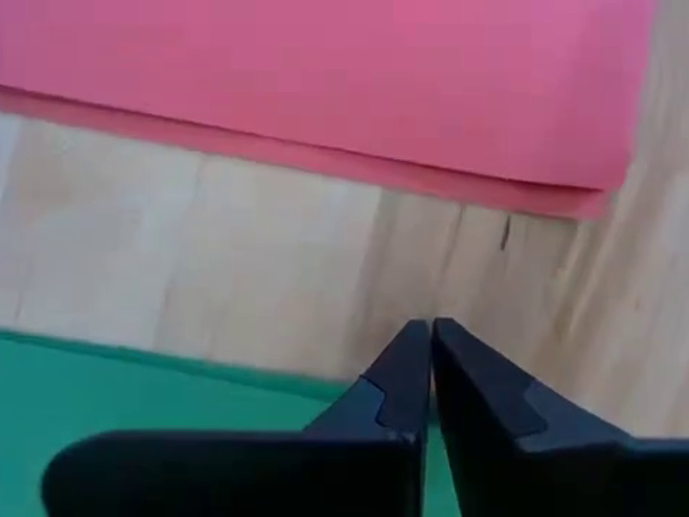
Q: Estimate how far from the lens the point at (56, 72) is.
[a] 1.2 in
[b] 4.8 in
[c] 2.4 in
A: b
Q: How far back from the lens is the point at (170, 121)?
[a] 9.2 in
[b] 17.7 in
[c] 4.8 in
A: c
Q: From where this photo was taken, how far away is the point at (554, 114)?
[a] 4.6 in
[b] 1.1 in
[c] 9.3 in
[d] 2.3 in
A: a
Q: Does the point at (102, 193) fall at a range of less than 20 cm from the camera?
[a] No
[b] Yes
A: b
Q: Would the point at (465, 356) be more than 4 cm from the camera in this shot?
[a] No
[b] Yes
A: b
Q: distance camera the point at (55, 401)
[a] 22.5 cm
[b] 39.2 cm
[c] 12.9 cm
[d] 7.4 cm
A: c
